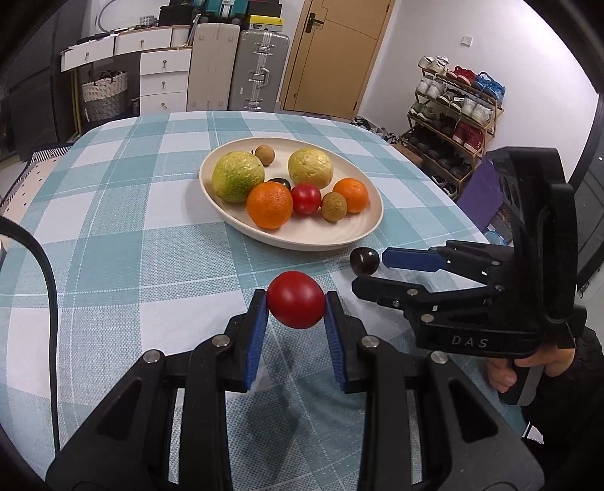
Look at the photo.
### Is the separation between the tomato @ (296, 304) and the camera under 0.07 meters?
Nope

### how far away is the tomato @ (296, 304) from the spot at pixel (161, 299)
0.099 meters

### Quick one: depth of the spot at pixel (229, 394)?
0.108 meters

### Checking: how far is the spot at pixel (404, 123) from my camera right now?
1.806 meters

### The spot at pixel (161, 299) — depth?
0.138 meters

### how far apart the spot at pixel (239, 72) and the spot at pixel (404, 123)
1.494 meters

